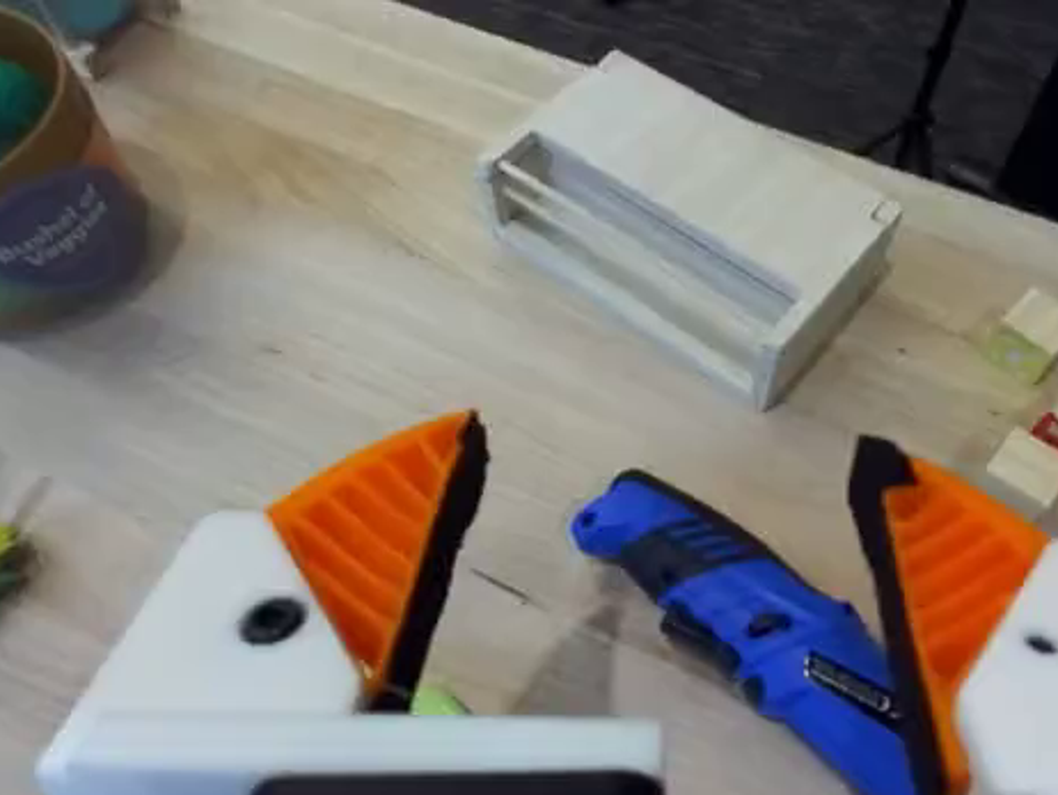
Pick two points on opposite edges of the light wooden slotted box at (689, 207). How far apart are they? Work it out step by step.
True size ~ 12.1 cm
Edges: (619, 317), (745, 121)
Size in pixels = sqrt((745 - 619)**2 + (317 - 121)**2) = 233 px
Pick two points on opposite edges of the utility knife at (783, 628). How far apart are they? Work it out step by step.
True size ~ 4.8 cm
Edges: (735, 684), (817, 589)
Size in pixels = sqrt((817 - 735)**2 + (684 - 589)**2) = 125 px
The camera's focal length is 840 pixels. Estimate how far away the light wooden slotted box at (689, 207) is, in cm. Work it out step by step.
Distance = focal length * true size / size in pixels = 840 * 12.1 / 233 = 43.6 cm
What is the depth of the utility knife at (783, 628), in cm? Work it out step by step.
Distance = focal length * true size / size in pixels = 840 * 4.8 / 125 = 32.3 cm
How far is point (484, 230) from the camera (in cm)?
46.5
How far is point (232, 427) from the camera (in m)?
0.401
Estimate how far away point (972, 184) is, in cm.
156.0
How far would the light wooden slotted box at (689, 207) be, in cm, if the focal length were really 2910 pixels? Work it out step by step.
Distance = focal length * true size / size in pixels = 2910 * 12.1 / 233 = 151.1 cm
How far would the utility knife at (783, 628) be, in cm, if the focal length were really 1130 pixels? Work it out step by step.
Distance = focal length * true size / size in pixels = 1130 * 4.8 / 125 = 43.4 cm
